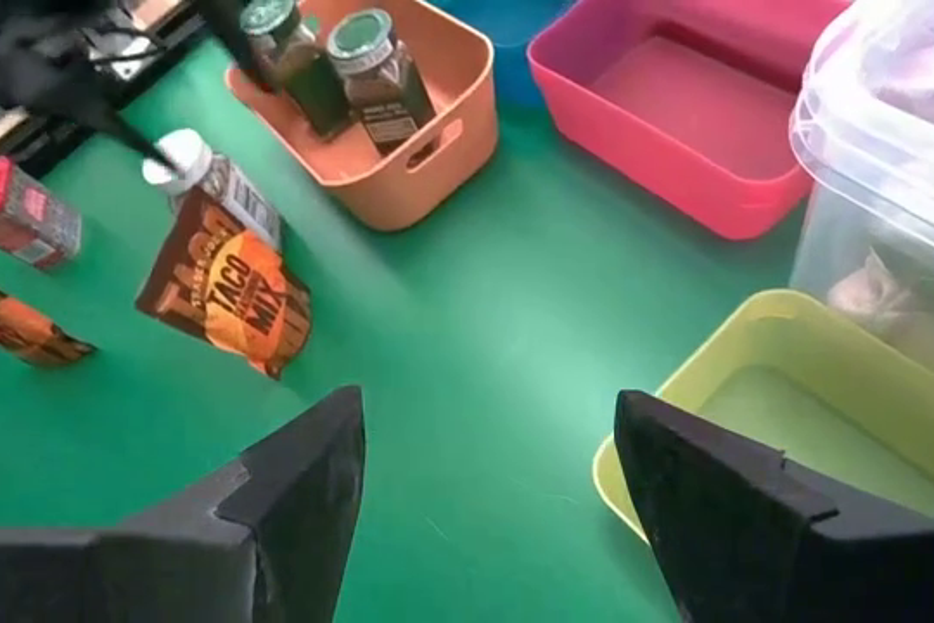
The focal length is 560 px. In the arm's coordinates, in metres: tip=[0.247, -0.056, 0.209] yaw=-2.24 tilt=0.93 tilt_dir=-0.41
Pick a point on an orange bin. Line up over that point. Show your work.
Orange bin: at (390, 189)
Spot straight below the gripper: (602, 555)
Error right in the image ~ -0.098 m
Error up in the image ~ 0.217 m
Image right, in the arm's axes = (cos(yaw), sin(yaw)) = (cos(-2.24), sin(-2.24)) = (-0.620, -0.784)
Image up, in the arm's axes = (-sin(yaw), cos(yaw)) = (0.784, -0.620)
Move = error right * image right + error up * image up = -0.098 * (-0.620, -0.784) + 0.217 * (0.784, -0.620) = (0.231, -0.058) m
New position = tip + move = (0.247, -0.056) + (0.231, -0.058) = (0.478, -0.114) m
Length of the move = sqrt(0.231**2 + (-0.058)**2) = 0.238 m
Lined up before moving (within 0.02 m)? 0.238 >= 0.02, so no
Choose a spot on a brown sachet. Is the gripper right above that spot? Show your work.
Brown sachet: at (223, 293)
Spot straight below the gripper: (602, 555)
Error right in the image ~ -0.194 m
Error up in the image ~ 0.144 m
Image right, in the arm's axes = (cos(yaw), sin(yaw)) = (cos(-2.24), sin(-2.24)) = (-0.620, -0.784)
Image up, in the arm's axes = (-sin(yaw), cos(yaw)) = (0.784, -0.620)
Move = error right * image right + error up * image up = -0.194 * (-0.620, -0.784) + 0.144 * (0.784, -0.620) = (0.233, 0.063) m
New position = tip + move = (0.247, -0.056) + (0.233, 0.063) = (0.480, 0.007) m
Length of the move = sqrt(0.233**2 + 0.063**2) = 0.241 m
Lined up (within 0.02 m)? 0.241 >= 0.02, so no
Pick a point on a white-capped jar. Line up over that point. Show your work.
White-capped jar: at (213, 173)
Spot straight below the gripper: (602, 555)
Error right in the image ~ -0.213 m
Error up in the image ~ 0.235 m
Image right, in the arm's axes = (cos(yaw), sin(yaw)) = (cos(-2.24), sin(-2.24)) = (-0.620, -0.784)
Image up, in the arm's axes = (-sin(yaw), cos(yaw)) = (0.784, -0.620)
Move = error right * image right + error up * image up = -0.213 * (-0.620, -0.784) + 0.235 * (0.784, -0.620) = (0.316, 0.021) m
New position = tip + move = (0.247, -0.056) + (0.316, 0.021) = (0.563, -0.035) m
Length of the move = sqrt(0.316**2 + 0.021**2) = 0.317 m
Lined up before moving (within 0.02 m)? 0.317 >= 0.02, so no
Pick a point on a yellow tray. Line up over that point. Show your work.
Yellow tray: at (793, 379)
Spot straight below the gripper: (602, 555)
Error right in the image ~ 0.109 m
Error up in the image ~ 0.080 m
Image right, in the arm's axes = (cos(yaw), sin(yaw)) = (cos(-2.24), sin(-2.24)) = (-0.620, -0.784)
Image up, in the arm's axes = (-sin(yaw), cos(yaw)) = (0.784, -0.620)
Move = error right * image right + error up * image up = 0.109 * (-0.620, -0.784) + 0.080 * (0.784, -0.620) = (-0.005, -0.135) m
New position = tip + move = (0.247, -0.056) + (-0.005, -0.135) = (0.242, -0.191) m
Length of the move = sqrt((-0.005)**2 + (-0.135)**2) = 0.135 m
Lined up before moving (within 0.02 m)? 0.135 >= 0.02, so no
